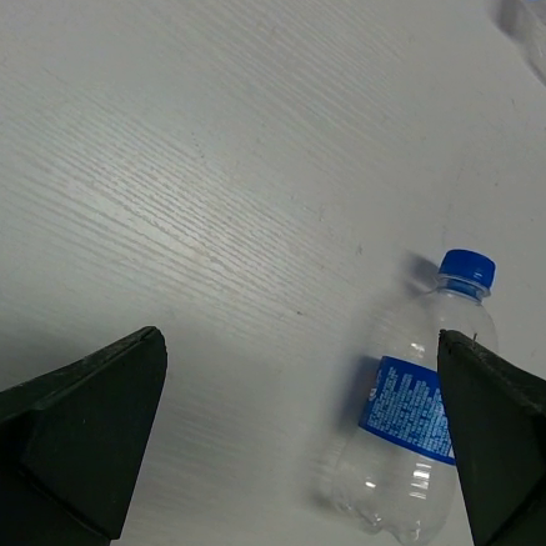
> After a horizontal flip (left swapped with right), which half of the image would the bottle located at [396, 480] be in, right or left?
left
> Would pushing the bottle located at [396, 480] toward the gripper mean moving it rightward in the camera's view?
no
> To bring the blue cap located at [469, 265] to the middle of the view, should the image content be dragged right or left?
left
